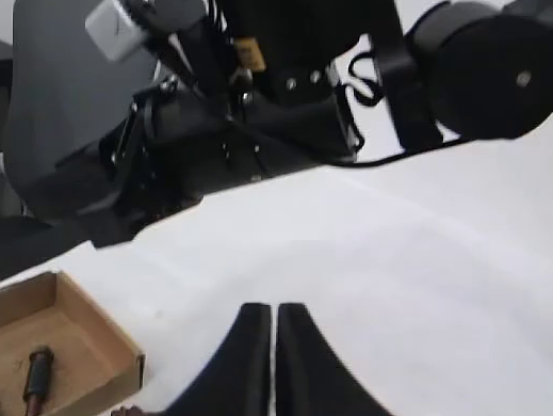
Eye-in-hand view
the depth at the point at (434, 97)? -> About 25 cm
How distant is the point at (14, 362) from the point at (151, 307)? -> About 14 cm
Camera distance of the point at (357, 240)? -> About 72 cm
